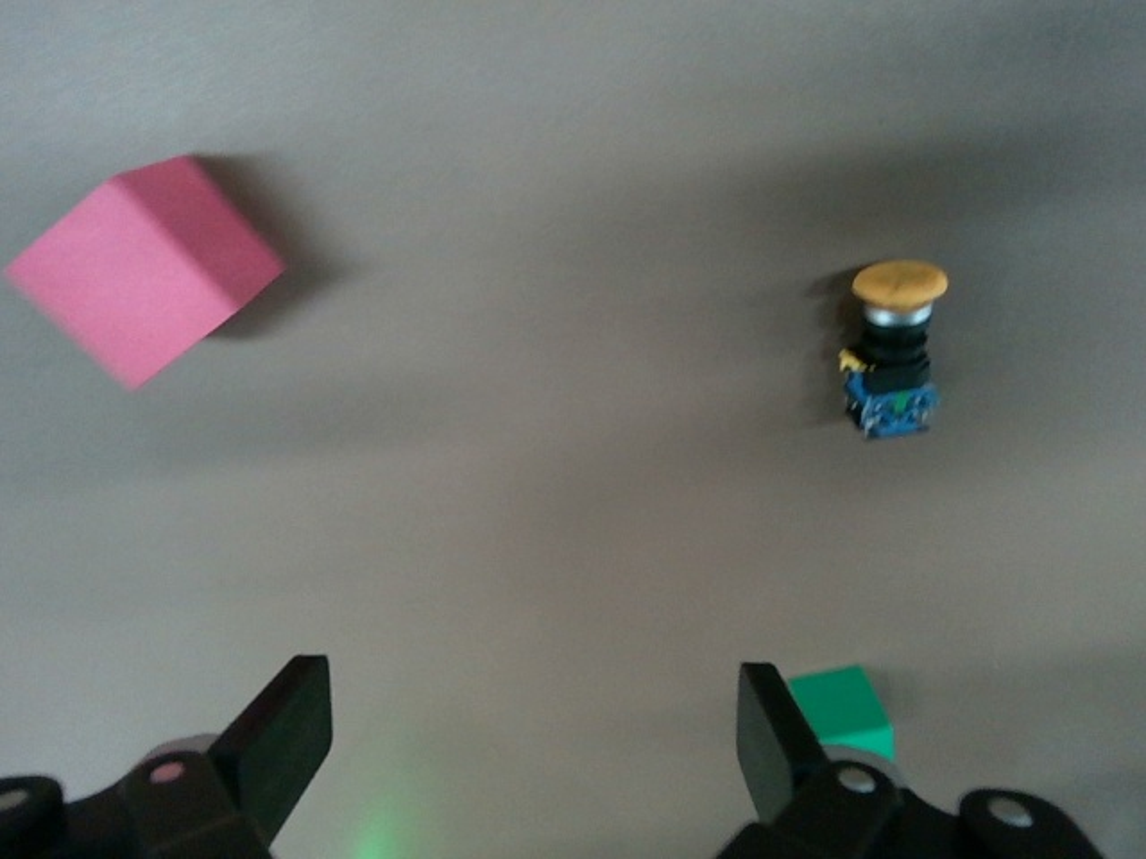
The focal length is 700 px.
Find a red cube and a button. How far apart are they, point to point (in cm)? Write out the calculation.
Red cube: pixel (145, 265), depth ≈ 25.0 cm
Button: pixel (890, 348), depth ≈ 31.9 cm
Gap across the image ≈ 30.2 cm
Depth gap = 31.9 - 25.0 = 6.9 cm
Total distance = sqrt(gap across the image^2 + depth gap^2) = sqrt(30.2^2 + 6.9^2) = 31.0 cm
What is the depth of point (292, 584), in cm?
40.0
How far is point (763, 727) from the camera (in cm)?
12.7
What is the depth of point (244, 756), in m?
0.11
